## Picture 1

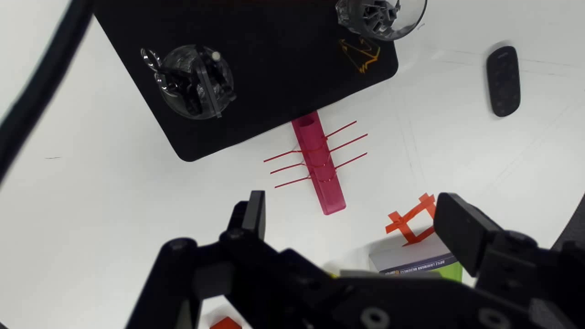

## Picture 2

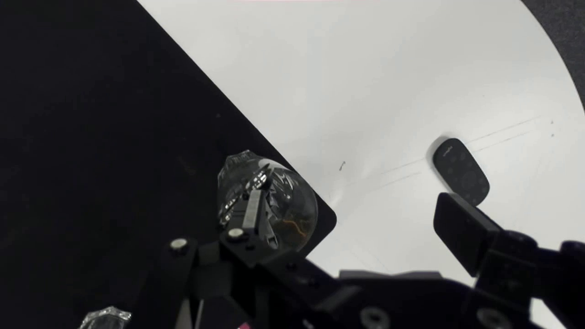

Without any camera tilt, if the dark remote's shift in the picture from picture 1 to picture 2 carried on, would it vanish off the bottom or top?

bottom

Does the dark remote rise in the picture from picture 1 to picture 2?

no

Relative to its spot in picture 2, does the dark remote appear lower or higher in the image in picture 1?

higher

